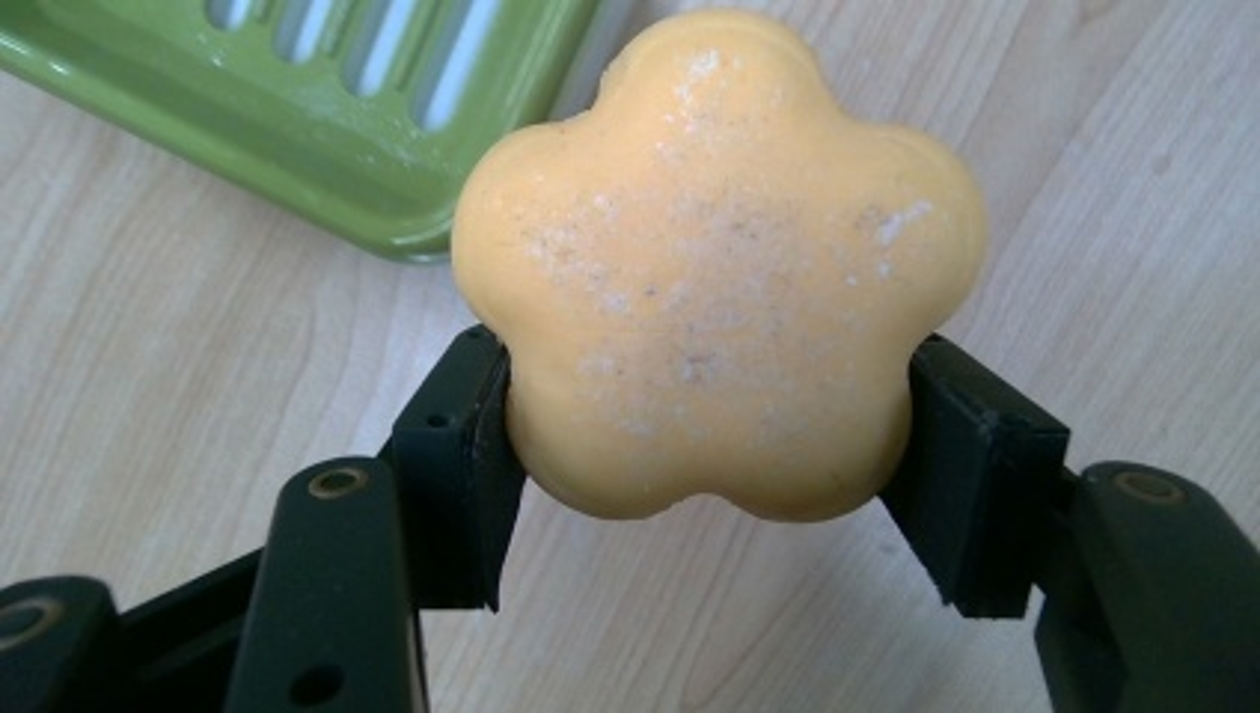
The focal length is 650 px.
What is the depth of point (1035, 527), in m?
0.065
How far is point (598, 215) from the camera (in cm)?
6.3
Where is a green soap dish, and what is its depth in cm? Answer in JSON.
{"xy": [340, 102], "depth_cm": 14.0}
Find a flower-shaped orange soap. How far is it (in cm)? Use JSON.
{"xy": [720, 242], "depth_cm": 6.2}
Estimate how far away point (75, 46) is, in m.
0.129
